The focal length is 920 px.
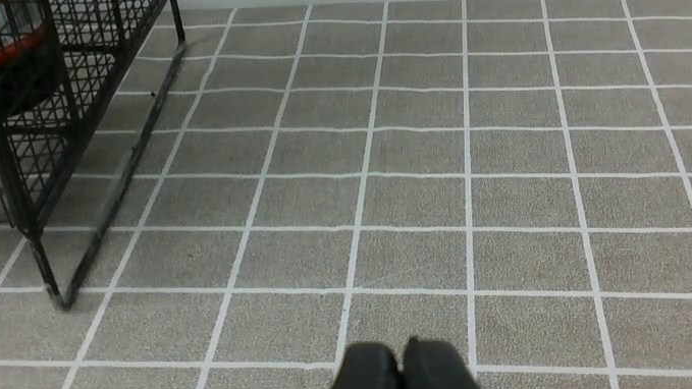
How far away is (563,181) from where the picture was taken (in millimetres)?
421

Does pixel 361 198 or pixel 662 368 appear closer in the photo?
pixel 662 368

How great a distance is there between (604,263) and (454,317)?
0.226 ft

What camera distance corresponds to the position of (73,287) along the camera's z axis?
0.384 m

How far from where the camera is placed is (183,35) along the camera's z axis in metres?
0.563

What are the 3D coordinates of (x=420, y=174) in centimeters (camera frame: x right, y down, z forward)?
(3.5, -0.9, 43.4)

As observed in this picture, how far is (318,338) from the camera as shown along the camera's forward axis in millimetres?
353

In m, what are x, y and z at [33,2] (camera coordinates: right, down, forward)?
(-0.132, -0.081, 0.393)

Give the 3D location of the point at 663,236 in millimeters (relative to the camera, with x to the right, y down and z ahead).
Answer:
(133, 18, 386)

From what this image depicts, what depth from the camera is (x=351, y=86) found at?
50.4 cm

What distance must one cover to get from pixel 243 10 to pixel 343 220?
23.4cm

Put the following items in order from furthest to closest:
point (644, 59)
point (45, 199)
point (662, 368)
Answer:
point (644, 59) > point (45, 199) > point (662, 368)

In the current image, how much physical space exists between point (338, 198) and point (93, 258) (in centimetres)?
11.0

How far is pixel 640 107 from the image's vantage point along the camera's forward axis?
46.7 cm

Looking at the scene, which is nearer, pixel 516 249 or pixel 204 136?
pixel 516 249

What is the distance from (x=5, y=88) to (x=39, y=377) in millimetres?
126

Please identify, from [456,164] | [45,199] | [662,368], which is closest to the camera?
[662,368]

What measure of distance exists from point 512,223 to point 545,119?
0.283 ft

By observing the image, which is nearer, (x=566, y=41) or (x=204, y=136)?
(x=204, y=136)

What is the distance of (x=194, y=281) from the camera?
15.12 inches

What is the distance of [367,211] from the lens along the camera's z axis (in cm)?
41.4

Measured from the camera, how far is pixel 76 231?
414 mm

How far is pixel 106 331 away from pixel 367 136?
0.542 ft
